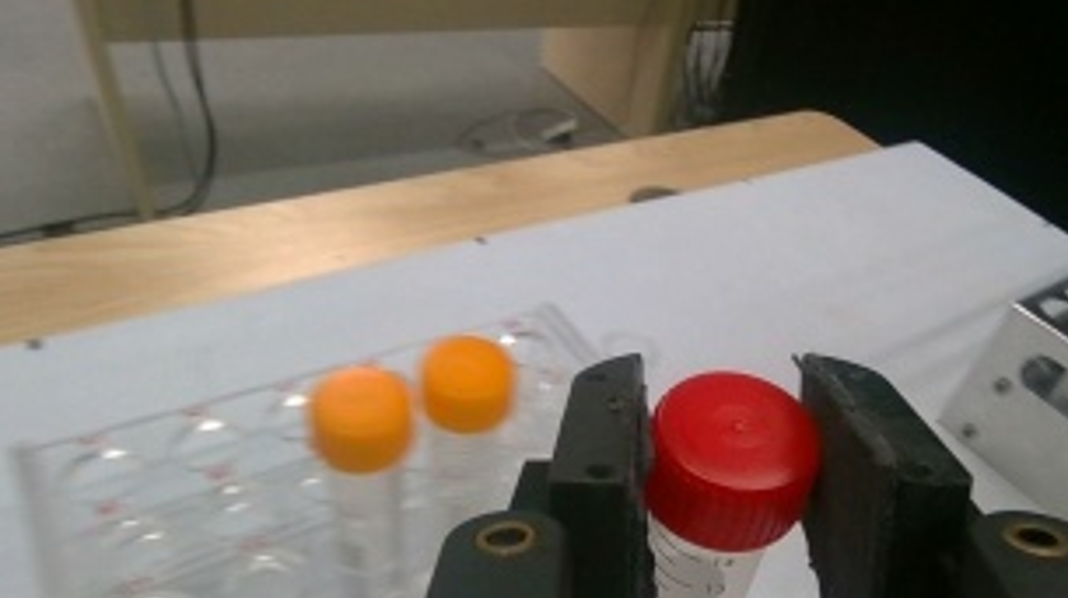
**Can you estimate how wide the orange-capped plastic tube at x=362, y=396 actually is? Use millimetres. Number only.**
19

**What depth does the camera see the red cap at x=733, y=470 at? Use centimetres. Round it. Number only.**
9

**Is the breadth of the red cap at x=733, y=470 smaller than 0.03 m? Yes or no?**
yes

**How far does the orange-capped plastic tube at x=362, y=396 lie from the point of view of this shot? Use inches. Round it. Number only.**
6

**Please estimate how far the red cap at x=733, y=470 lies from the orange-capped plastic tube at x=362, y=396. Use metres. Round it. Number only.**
0.09

